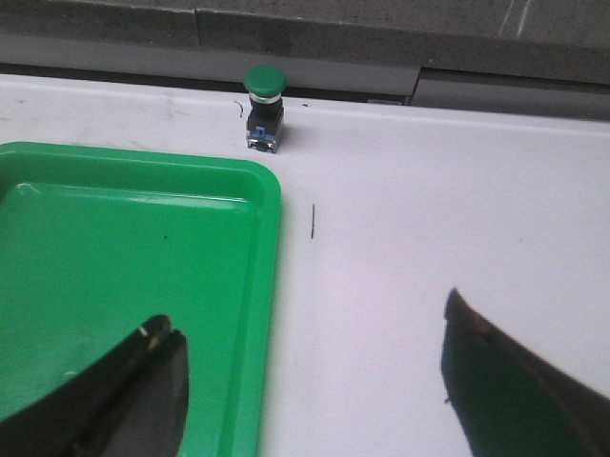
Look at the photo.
xyz of the green button relative to the camera, in mm, axes x right, y down, z forward.
Answer: -32, -121, 415
